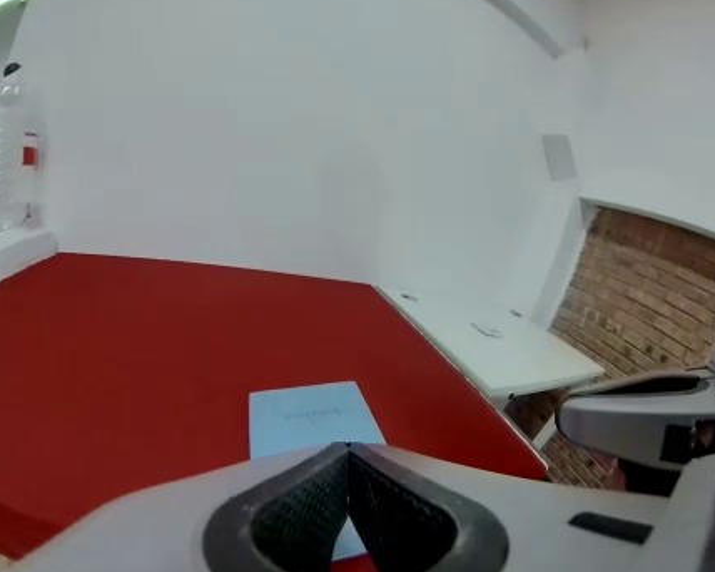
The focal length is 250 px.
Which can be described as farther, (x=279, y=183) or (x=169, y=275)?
(x=279, y=183)

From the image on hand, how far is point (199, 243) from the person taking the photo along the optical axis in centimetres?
76.2

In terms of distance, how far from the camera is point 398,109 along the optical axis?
2.646ft

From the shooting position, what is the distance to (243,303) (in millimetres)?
574

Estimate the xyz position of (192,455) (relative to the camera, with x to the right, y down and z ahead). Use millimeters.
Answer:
(-173, 174, 198)

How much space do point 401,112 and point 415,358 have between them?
0.819 meters

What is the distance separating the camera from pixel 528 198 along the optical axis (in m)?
1.089

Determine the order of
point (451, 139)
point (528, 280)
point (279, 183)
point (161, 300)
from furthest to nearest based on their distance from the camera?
point (528, 280)
point (451, 139)
point (279, 183)
point (161, 300)

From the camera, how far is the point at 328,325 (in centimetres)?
57.2

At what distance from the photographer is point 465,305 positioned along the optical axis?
1.065 metres

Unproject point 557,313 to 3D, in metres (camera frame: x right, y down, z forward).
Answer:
(1.089, 0.120, 1.182)

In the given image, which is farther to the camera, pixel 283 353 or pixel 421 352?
pixel 421 352

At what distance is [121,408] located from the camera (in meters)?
0.213

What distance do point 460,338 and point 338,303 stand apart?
14.38 inches

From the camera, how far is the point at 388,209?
0.920 meters

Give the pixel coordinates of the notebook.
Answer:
[303, 417]

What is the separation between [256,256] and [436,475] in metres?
0.871

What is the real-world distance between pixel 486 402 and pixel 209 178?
95.1cm
